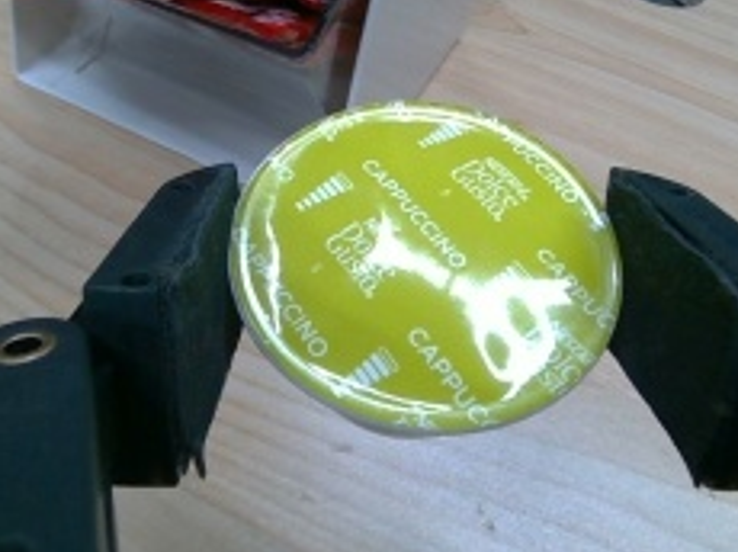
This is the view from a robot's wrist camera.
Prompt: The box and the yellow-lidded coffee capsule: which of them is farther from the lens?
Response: box

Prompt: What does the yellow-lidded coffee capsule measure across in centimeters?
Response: 4.8

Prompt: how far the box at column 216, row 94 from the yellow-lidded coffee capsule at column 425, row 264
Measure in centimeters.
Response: 20.3

